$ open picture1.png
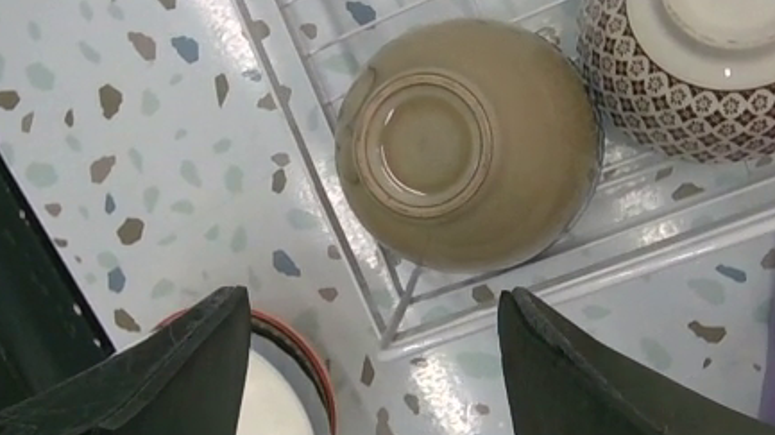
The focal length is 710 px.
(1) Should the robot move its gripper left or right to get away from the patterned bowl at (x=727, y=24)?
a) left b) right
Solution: a
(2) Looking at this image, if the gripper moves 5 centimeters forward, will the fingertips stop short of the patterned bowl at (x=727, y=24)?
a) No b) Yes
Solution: b
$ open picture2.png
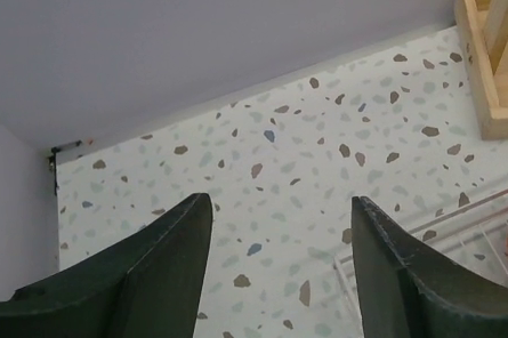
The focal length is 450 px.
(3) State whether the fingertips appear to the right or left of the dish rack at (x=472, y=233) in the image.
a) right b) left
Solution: b
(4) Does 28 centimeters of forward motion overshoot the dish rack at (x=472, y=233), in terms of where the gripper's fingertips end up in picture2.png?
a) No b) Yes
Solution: b
